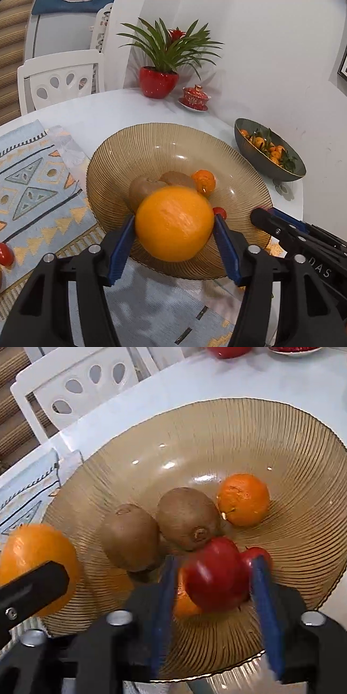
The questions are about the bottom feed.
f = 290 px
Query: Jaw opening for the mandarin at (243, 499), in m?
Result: 0.046m
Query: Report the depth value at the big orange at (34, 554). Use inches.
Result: 5.0in
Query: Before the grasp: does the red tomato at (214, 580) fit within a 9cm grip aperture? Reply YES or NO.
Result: YES
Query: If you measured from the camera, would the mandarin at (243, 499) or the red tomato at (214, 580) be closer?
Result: the red tomato
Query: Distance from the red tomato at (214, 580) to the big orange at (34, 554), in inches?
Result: 4.3in
